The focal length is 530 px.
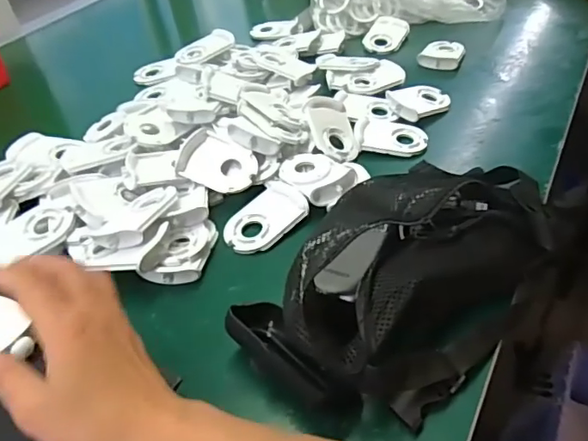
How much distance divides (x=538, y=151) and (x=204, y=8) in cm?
105.3

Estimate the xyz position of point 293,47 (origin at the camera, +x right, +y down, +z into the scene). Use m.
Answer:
(0.001, -0.267, 0.813)

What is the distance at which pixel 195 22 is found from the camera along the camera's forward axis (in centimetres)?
138.4

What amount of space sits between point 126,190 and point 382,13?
0.52 metres

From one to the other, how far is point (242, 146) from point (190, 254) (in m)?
0.14

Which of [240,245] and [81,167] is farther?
[81,167]

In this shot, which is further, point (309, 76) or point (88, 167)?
point (309, 76)

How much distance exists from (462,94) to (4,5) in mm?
1155

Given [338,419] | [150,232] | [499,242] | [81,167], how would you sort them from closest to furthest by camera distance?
[338,419] < [499,242] < [150,232] < [81,167]

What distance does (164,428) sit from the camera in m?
0.30

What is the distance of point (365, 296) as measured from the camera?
0.38 m

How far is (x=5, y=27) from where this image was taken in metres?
1.33

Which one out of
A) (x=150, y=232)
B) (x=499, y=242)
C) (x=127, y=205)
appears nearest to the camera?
(x=499, y=242)

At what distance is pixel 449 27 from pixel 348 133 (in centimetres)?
38.0

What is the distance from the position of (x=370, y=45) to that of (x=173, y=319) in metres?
0.53

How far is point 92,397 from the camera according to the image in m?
0.30

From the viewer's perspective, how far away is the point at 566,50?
2.436ft

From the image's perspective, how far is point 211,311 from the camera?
18.80 inches

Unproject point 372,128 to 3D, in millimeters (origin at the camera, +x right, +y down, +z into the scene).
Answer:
(94, -109, 616)

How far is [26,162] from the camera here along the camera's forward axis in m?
0.64

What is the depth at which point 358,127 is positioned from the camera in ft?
2.04

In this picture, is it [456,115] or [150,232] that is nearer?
[150,232]

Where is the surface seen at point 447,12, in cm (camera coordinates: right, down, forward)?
(24.7, -33.5, 81.6)
